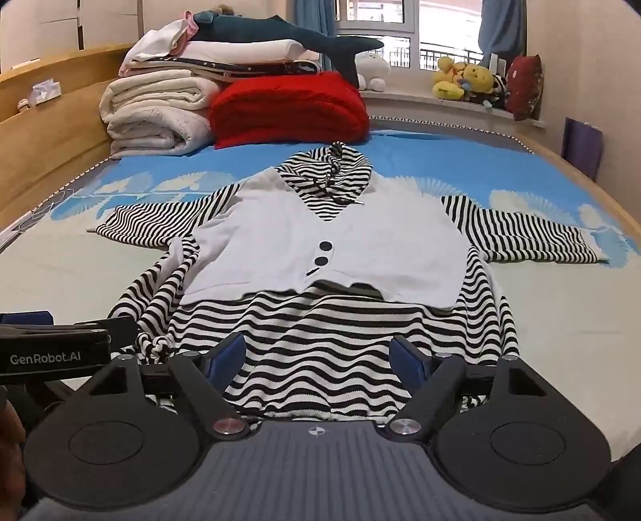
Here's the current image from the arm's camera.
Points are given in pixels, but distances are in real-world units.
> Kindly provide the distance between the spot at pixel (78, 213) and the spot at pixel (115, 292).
0.506m
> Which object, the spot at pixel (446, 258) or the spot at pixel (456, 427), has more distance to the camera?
the spot at pixel (446, 258)
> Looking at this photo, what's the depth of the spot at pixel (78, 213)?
0.667m
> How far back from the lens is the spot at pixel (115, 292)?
0.402m
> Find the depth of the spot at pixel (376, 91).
1.320m
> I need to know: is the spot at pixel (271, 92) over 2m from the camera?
nope
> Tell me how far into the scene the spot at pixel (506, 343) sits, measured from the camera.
0.280m
